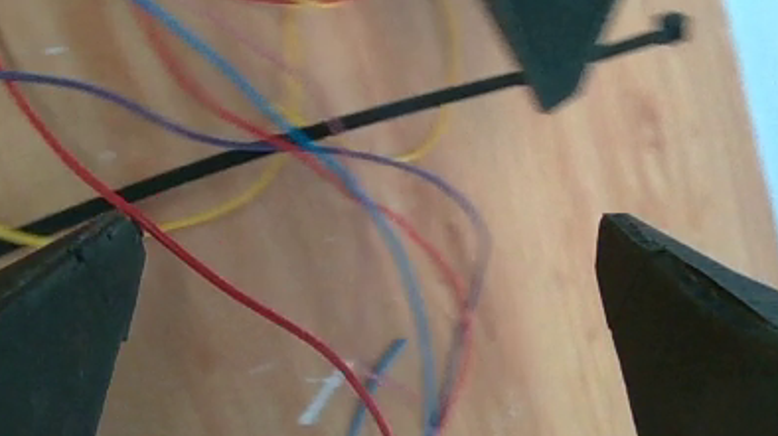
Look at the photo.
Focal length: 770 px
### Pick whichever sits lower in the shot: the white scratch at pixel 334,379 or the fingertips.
The white scratch at pixel 334,379.

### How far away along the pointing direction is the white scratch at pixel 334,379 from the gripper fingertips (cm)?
1.7 cm.

